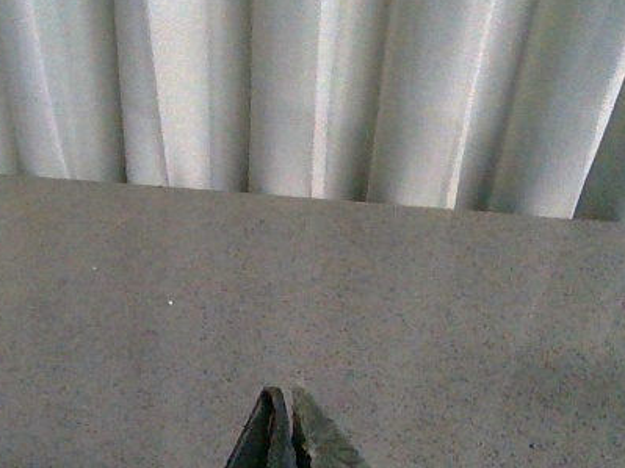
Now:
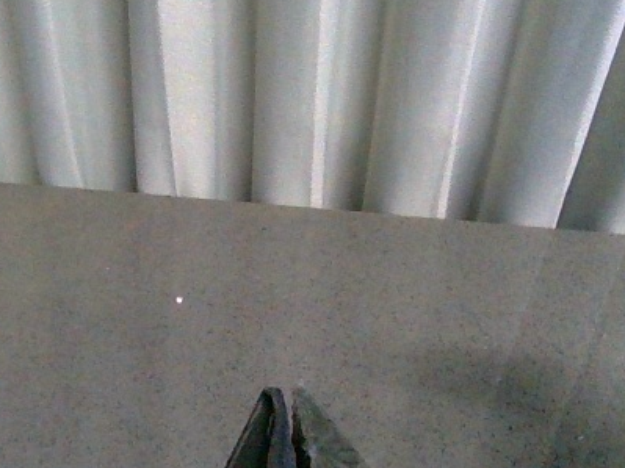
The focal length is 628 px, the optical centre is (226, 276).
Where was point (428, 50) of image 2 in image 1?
[438, 31]
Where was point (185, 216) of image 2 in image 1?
[178, 210]
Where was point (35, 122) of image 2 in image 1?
[17, 111]
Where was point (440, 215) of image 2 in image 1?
[450, 205]
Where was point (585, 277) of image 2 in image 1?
[604, 275]
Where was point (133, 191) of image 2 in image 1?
[123, 182]
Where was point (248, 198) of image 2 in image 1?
[245, 188]
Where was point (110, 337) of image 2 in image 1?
[96, 345]
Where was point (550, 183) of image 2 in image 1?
[567, 173]
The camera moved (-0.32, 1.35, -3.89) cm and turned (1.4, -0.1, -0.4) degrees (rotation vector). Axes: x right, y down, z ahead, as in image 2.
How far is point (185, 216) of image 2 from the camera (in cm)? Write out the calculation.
In image 1: (178, 210)
Lens distortion: small
With the camera's turn undone = (178, 210) rotated by (-1.4, 0.1, 0.4) degrees = (180, 225)
Disparity in y = 225 − 216 = 9 px, too small to triangulate
Depth by eye ≈ 69.6 cm
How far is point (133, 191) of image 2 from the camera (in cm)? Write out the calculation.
In image 1: (123, 182)
Lens distortion: small
With the camera's turn undone = (123, 182) rotated by (-1.4, 0.1, 0.4) degrees = (125, 197)
Disparity in x = 125 − 133 = -8 px, too small to triangulate
Depth by eye ≈ 74.8 cm
